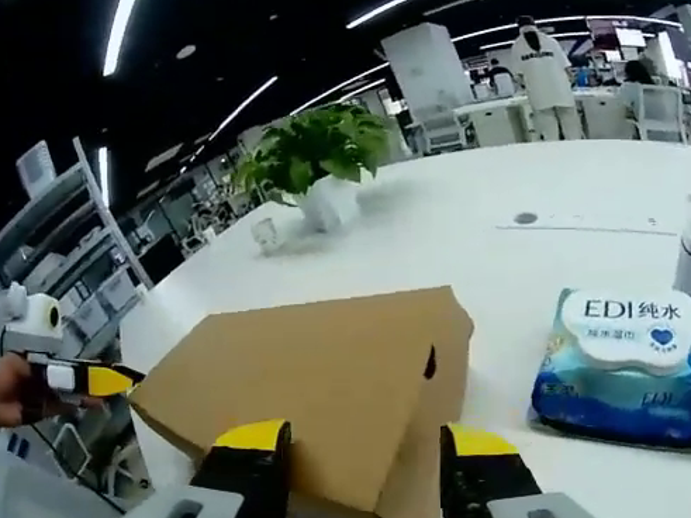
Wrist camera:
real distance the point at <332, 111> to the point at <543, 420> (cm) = 68.0
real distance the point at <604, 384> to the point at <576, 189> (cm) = 45.3
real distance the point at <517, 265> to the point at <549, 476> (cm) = 25.3
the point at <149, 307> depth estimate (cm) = 100.2
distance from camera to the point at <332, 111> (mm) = 629
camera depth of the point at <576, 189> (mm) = 412
